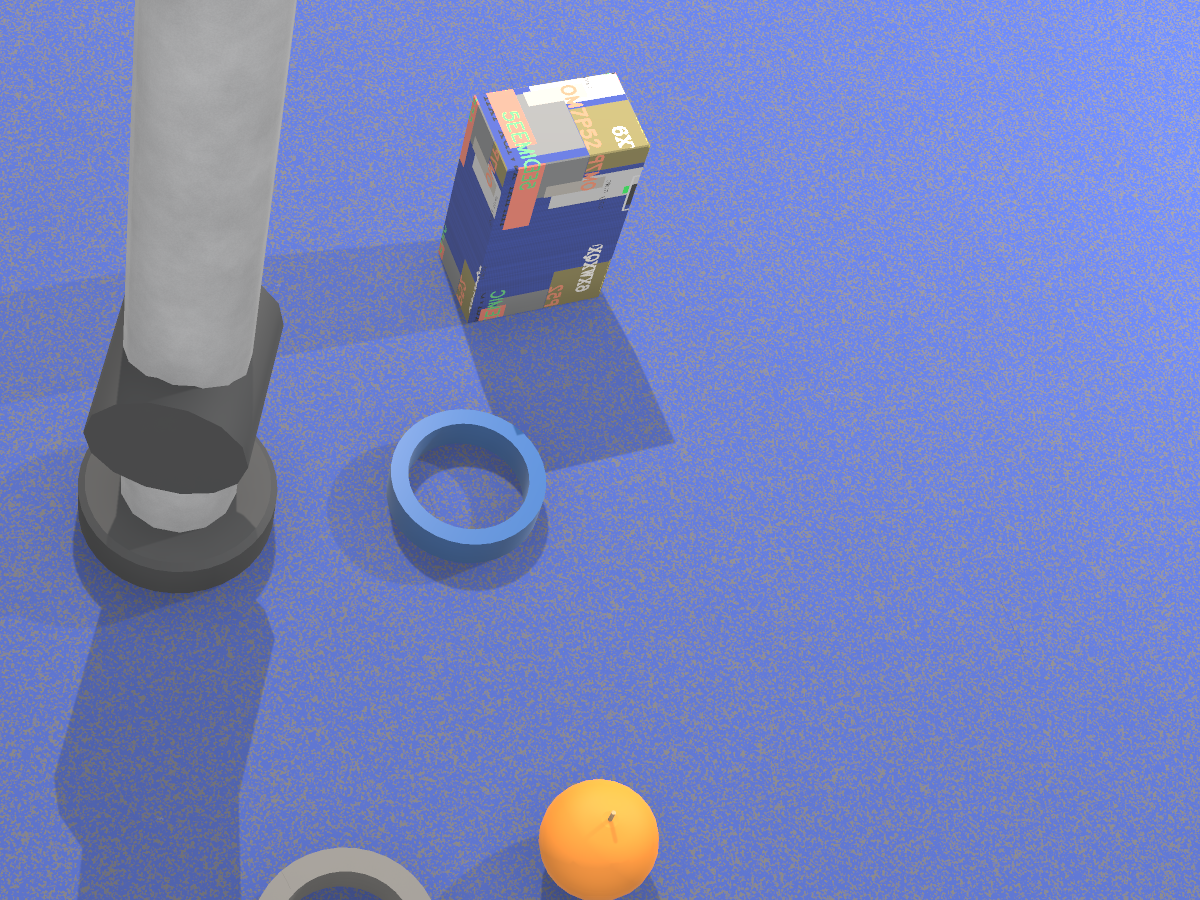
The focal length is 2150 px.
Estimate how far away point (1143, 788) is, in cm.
134.4
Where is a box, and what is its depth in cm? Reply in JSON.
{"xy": [541, 195], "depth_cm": 132.5}
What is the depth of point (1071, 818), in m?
1.323
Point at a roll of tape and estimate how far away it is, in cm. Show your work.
Position in the image: (481, 436)
Edge pixels: (392, 461), (539, 510)
Size in the image = √((539 − 392)² + (510 − 461)²) = 155 px
Physical size ≈ 9.6 cm
Depth = focal length × physical size / size in the image = 2150 × 9.6 / 155 = 133.2 cm
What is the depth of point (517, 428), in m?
1.361
